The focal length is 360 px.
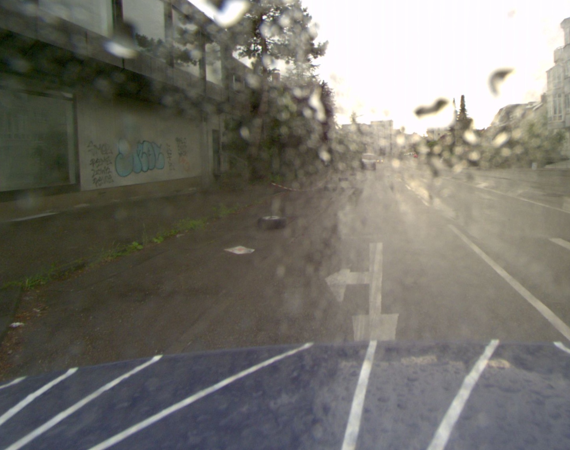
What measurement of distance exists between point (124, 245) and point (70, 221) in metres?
3.28

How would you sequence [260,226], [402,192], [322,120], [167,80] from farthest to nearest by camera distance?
[322,120] → [402,192] → [167,80] → [260,226]

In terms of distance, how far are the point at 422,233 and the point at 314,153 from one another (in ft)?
83.2

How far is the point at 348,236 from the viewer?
307 inches

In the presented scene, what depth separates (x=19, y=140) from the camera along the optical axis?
11968 millimetres

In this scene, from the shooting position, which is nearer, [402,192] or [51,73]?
[51,73]

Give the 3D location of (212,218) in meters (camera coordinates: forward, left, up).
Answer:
(10.49, 1.77, 0.25)

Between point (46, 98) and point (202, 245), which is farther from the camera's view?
point (46, 98)

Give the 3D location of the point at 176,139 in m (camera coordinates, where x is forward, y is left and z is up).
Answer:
(16.20, 4.29, 3.65)

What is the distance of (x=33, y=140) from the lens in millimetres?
12364

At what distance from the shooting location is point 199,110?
52.1 feet

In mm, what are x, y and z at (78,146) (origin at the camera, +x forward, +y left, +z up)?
(11555, 5532, 2311)

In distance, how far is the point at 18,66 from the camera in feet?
28.2

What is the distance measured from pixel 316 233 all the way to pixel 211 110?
10.4 metres

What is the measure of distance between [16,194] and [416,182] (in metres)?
17.8

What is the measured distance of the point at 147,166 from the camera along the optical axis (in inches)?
571

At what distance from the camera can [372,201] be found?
528 inches

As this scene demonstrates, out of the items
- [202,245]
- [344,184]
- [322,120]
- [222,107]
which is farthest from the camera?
[322,120]

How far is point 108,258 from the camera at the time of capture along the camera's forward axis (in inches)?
260

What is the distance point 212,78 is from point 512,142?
4101 centimetres

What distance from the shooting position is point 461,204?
35.4ft

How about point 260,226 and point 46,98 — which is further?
point 46,98

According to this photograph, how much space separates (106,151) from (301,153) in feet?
57.5
